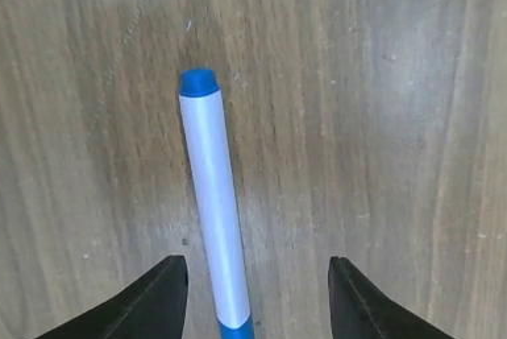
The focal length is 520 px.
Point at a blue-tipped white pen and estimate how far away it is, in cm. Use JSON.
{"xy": [200, 96], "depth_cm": 15.7}
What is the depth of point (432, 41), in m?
0.17
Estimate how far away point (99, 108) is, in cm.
16.5
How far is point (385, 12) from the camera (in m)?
0.16
